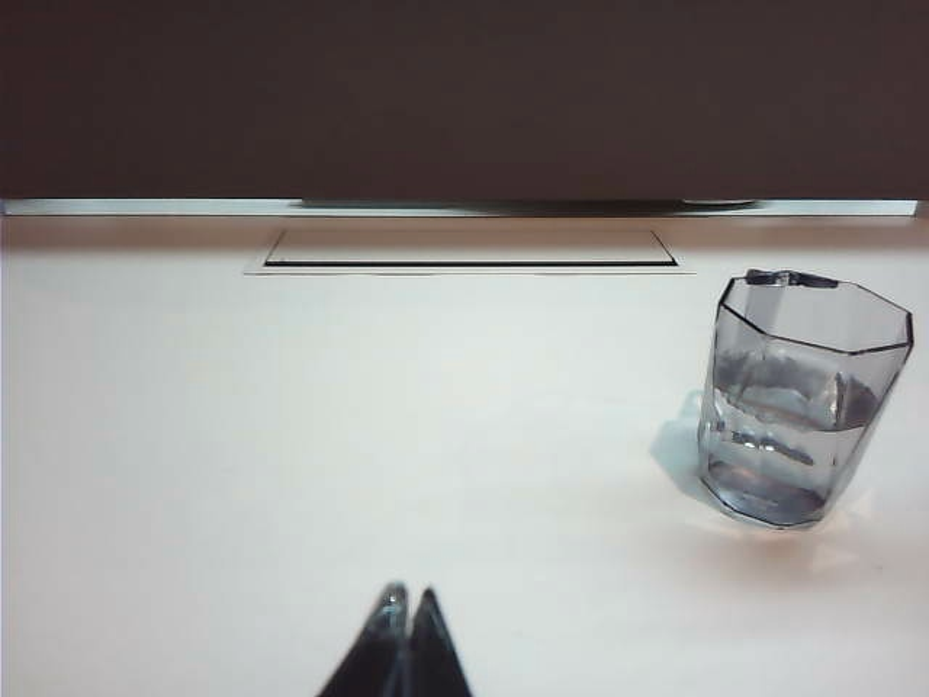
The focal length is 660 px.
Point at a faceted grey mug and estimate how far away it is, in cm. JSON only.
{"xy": [810, 349], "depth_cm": 26.5}
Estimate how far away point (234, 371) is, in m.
0.436
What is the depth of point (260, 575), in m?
0.290
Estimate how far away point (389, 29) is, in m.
0.602
